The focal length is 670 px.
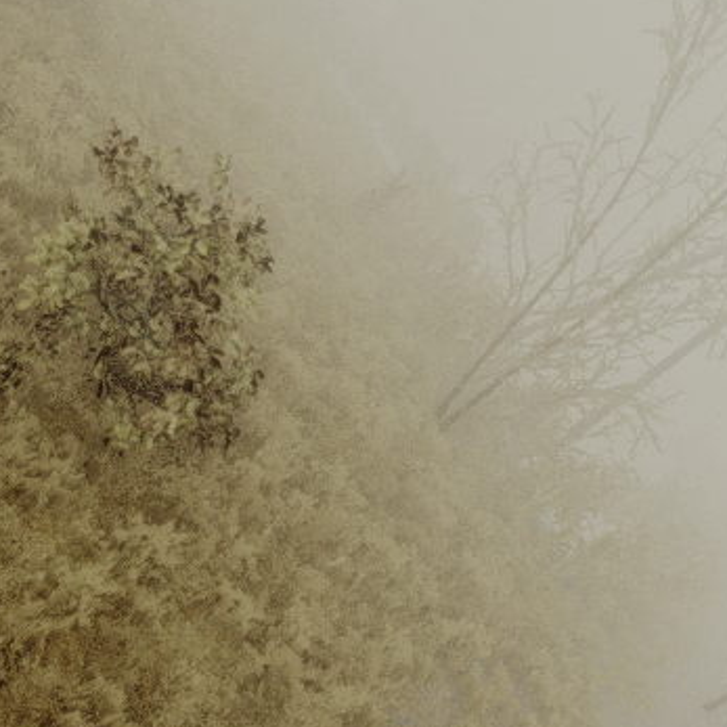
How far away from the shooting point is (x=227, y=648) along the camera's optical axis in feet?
20.2

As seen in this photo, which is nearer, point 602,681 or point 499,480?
point 602,681

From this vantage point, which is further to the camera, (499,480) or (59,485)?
(499,480)

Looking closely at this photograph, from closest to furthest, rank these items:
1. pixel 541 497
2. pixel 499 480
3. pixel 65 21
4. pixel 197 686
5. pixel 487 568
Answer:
pixel 197 686, pixel 487 568, pixel 65 21, pixel 541 497, pixel 499 480

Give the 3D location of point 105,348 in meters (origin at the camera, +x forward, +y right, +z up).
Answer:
(5.32, -1.94, 0.11)

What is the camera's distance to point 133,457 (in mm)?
6048

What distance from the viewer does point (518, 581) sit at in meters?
11.0

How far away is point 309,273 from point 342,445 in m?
4.71

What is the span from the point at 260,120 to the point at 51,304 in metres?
11.2

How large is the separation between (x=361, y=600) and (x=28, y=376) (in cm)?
441

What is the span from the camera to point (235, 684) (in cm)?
566

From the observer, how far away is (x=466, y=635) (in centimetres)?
827

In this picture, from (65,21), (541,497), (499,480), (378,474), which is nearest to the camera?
(378,474)

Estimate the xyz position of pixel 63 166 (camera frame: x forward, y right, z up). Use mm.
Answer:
(8231, -3461, 2304)

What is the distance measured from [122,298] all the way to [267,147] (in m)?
9.66

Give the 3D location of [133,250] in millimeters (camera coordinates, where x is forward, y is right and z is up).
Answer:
(5666, -1845, 919)

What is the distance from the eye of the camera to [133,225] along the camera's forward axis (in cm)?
642

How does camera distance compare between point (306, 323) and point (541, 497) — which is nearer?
point (306, 323)

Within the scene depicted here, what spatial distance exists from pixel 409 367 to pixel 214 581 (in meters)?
7.58

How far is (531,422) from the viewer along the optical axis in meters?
15.9

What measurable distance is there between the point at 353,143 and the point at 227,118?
345 inches

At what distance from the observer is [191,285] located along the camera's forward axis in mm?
5925

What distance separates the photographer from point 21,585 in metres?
5.07
